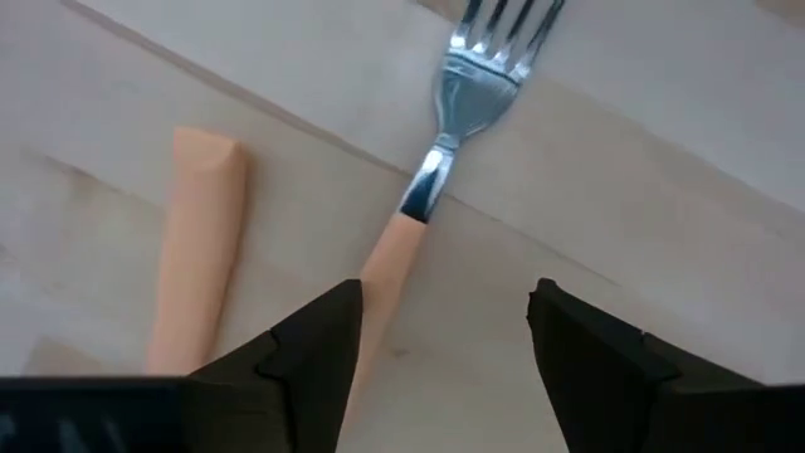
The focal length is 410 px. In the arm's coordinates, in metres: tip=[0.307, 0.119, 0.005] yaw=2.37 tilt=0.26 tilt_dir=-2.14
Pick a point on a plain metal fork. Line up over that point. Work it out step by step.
Plain metal fork: at (484, 76)
Going straight down, the gripper lands at: (443, 288)
Gap right in the picture: about 0.011 m
Gap up in the picture: about 0.060 m
Picture right, in the arm's axes = (cos(yaw), sin(yaw)) = (cos(2.37), sin(2.37)) = (-0.717, 0.697)
Picture up, in the arm's axes = (-sin(yaw), cos(yaw)) = (-0.697, -0.717)
Move = gap right * picture right + gap up * picture up = 0.011 * (-0.717, 0.697) + 0.060 * (-0.697, -0.717) = (-0.050, -0.035) m
Goal = tip + move = (0.307, 0.119) + (-0.050, -0.035) = (0.257, 0.084) m
Length of the move = sqrt((-0.050)^2 + (-0.035)^2) = 0.061 m
Lined up before moving (within 0.02 m)? 0.061 >= 0.02, so no
